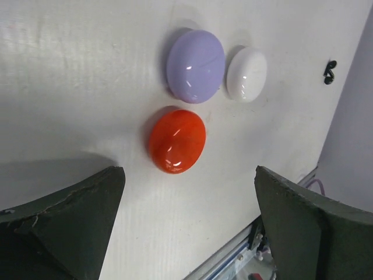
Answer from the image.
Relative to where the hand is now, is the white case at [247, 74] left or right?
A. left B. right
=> B
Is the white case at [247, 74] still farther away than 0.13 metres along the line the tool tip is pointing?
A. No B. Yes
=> A
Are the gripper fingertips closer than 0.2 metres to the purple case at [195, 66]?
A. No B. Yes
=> B
